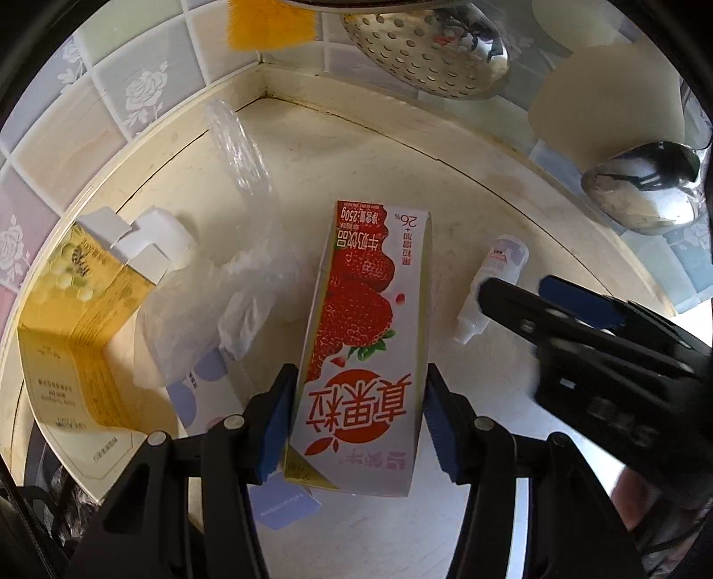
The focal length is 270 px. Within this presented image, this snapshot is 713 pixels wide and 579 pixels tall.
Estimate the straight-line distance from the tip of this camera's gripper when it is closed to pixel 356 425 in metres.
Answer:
0.038

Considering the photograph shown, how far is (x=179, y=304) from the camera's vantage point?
99 millimetres

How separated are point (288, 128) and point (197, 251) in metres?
0.139

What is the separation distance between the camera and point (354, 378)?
0.102 meters

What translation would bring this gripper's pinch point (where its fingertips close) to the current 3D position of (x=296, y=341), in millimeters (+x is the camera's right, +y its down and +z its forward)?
(-32, -13, 15)

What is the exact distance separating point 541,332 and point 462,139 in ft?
0.507

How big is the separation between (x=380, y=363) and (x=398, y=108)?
194 mm

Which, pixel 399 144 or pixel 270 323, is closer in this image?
pixel 270 323

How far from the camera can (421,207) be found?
0.177 meters

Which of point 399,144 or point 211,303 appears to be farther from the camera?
point 399,144

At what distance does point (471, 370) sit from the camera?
0.142m

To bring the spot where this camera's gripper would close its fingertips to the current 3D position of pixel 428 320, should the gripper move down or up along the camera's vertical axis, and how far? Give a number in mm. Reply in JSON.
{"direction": "up", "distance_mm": 27}

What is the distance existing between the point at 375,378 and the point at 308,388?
26 mm

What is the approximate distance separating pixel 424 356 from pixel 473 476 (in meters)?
0.052

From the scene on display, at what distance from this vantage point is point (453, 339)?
0.148m

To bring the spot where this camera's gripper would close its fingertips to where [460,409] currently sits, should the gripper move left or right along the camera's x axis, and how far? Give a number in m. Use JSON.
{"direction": "right", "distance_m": 0.036}

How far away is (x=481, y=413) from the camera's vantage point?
0.134 m

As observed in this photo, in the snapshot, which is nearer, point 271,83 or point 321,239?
point 321,239

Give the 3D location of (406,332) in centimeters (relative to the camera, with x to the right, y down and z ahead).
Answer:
(2.0, 1.2, 10.9)

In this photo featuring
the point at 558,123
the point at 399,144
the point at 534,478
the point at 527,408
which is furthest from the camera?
the point at 399,144

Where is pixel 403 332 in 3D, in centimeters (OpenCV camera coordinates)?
(1.9, 1.2, 10.9)

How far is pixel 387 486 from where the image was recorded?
0.084m

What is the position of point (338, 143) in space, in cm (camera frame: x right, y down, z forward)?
(-1.4, -13.1, 19.9)

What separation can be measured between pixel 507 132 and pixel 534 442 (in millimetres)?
182

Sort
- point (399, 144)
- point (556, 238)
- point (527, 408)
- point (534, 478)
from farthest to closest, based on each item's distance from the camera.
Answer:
1. point (399, 144)
2. point (556, 238)
3. point (527, 408)
4. point (534, 478)

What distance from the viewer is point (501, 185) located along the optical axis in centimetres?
17.5

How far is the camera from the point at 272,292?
0.378 feet
